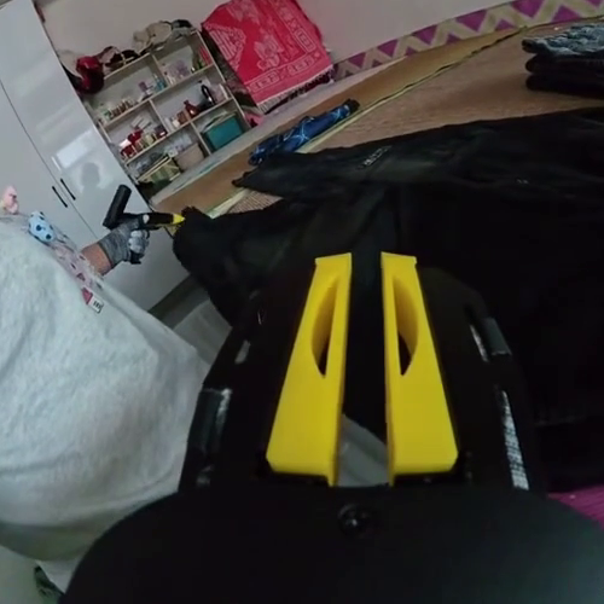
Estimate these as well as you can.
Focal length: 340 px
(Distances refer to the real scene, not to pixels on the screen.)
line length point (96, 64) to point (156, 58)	63.1 centimeters
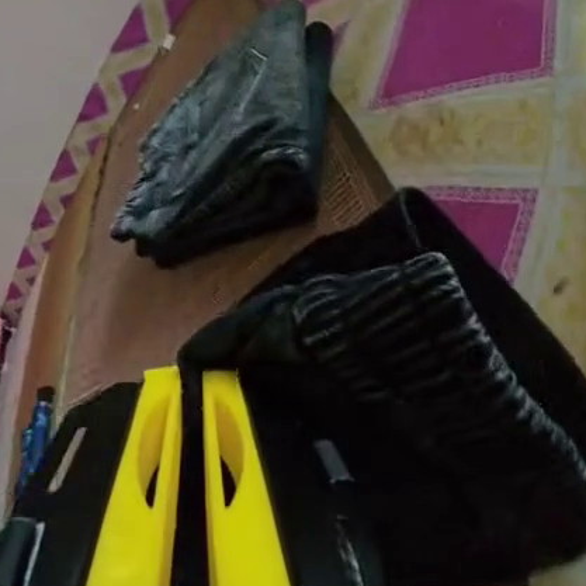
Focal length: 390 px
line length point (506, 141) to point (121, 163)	145.5 centimeters
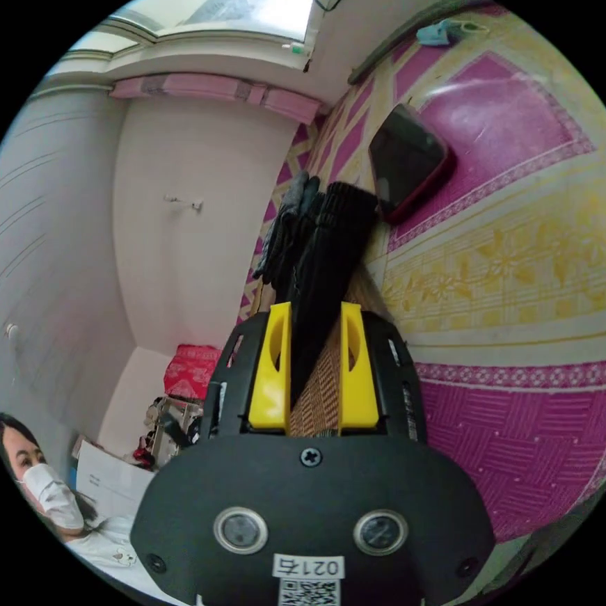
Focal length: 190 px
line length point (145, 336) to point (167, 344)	53.2 centimeters
